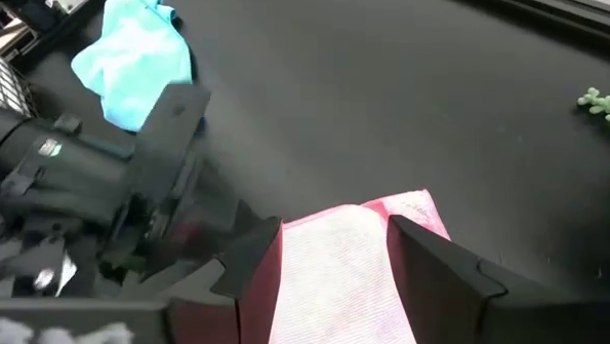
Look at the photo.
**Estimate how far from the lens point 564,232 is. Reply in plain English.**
The depth of point 564,232 is 23.3 cm.

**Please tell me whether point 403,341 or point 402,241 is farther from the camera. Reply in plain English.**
Of point 403,341 and point 402,241, the more remote from the camera is point 403,341.

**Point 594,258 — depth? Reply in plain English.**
Looking through the camera, point 594,258 is about 22.2 cm away.

